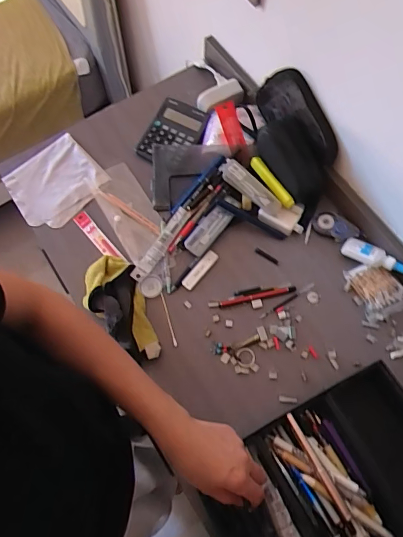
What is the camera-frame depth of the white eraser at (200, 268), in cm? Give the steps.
Edges: (216, 253), (184, 287)
Actual size parallel to the image plane ≈ 8.1 cm
Size in the image = √((216 - 184)² + (287 - 253)²) = 47 px
Focal length ≈ 410 px
Depth = focal length · actual size / size in the image = 410 · 8.1 / 47 = 70.7 cm
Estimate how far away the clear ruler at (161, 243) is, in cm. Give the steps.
Edges: (186, 210), (136, 280)
Actual size parallel to the image plane ≈ 15.1 cm
Size in the image = √((186 - 136)² + (280 - 210)²) = 86 px
Depth = focal length · actual size / size in the image = 410 · 15.1 / 86 = 72.0 cm
